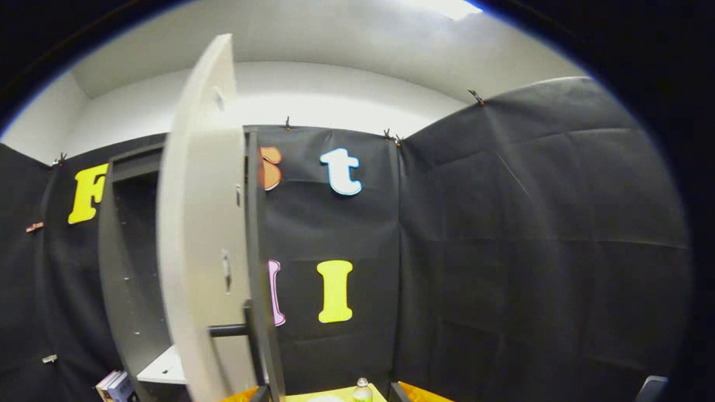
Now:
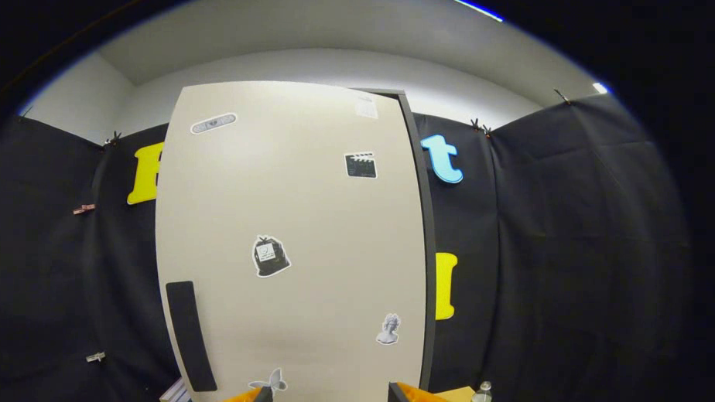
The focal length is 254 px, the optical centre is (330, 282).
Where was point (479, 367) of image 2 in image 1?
[389, 366]
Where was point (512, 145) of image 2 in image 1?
[419, 152]
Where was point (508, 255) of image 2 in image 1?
[407, 259]
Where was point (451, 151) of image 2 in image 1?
[352, 164]
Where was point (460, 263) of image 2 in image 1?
[355, 269]
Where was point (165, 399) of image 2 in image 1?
[101, 387]
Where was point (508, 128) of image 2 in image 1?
[418, 135]
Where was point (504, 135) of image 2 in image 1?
[413, 143]
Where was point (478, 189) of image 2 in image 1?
[380, 197]
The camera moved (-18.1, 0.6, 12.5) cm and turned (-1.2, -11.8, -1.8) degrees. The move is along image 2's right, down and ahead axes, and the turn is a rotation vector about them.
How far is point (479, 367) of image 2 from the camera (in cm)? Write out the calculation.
In image 1: (389, 366)
Lens distortion: too large to triangulate
Estimated depth ≈ 96.7 cm
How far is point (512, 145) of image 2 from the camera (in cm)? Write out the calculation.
In image 1: (419, 152)
Lens distortion: too large to triangulate
Estimated depth ≈ 73.0 cm
